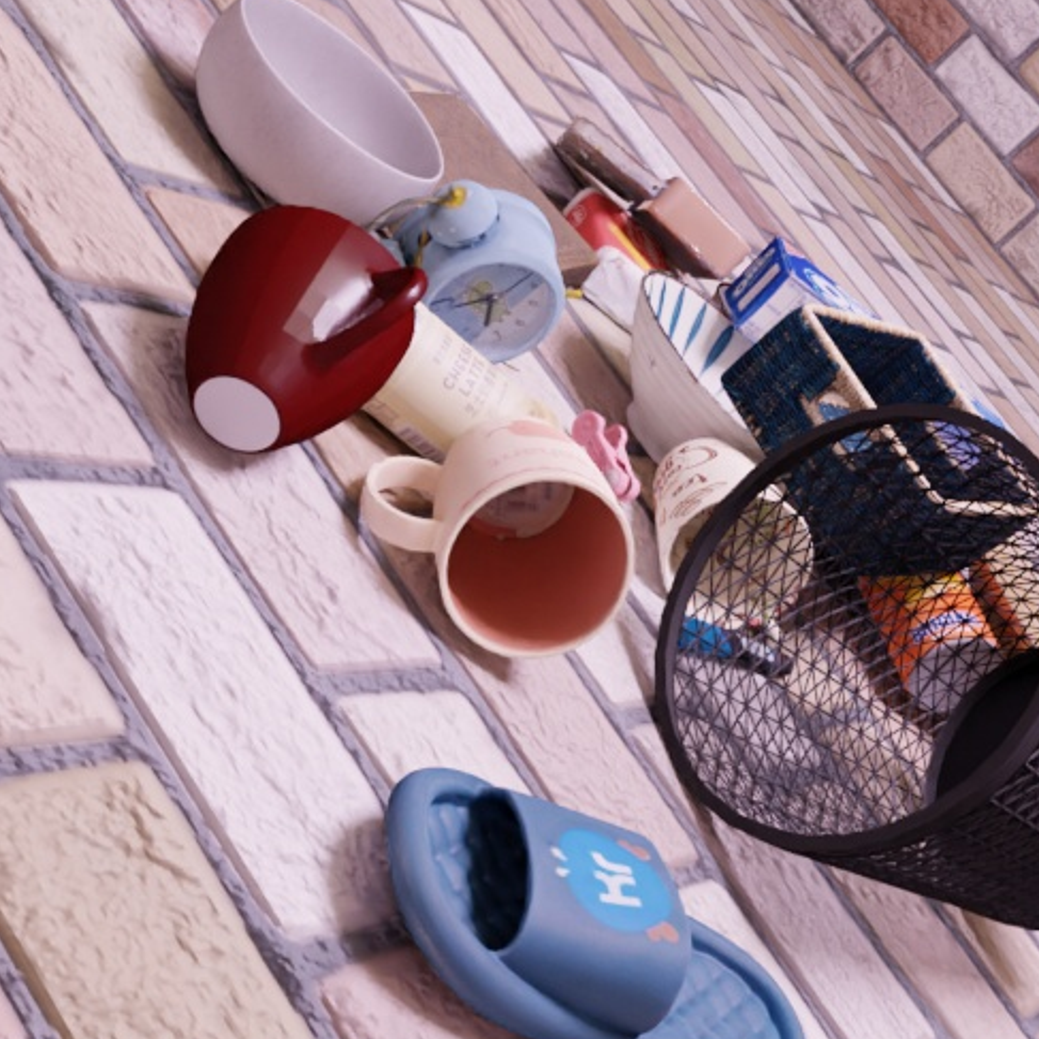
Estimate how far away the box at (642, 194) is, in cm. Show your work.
Edge pixels: (576, 121), (723, 280)
Physical size: about 15.5 cm
Size in the image = sqrt((723 - 576)^2 + (280 - 121)^2) = 217 px
Focal length: about 1960 px
Depth = focal length * physical size / size in the image = 1960 * 15.5 / 217 = 140.0 cm
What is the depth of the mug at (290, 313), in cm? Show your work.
Edge pixels: (282, 204), (282, 447)
Physical size: about 9.7 cm
Size in the image = 447 - 204 = 243 px
Depth = focal length * physical size / size in the image = 1960 * 9.7 / 243 = 78.2 cm
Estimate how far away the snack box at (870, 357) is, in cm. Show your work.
Edge pixels: (733, 406), (987, 408)
Physical size: about 16.7 cm
Size in the image = sqrt((987 - 733)^2 + (408 - 406)^2) = 254 px
Depth = focal length * physical size / size in the image = 1960 * 16.7 / 254 = 128.9 cm
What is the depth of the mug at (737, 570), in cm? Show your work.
Edge pixels: (709, 437), (709, 644)
Physical size: about 11.5 cm
Size in the image = 644 - 437 = 207 px
Depth = focal length * physical size / size in the image = 1960 * 11.5 / 207 = 108.9 cm
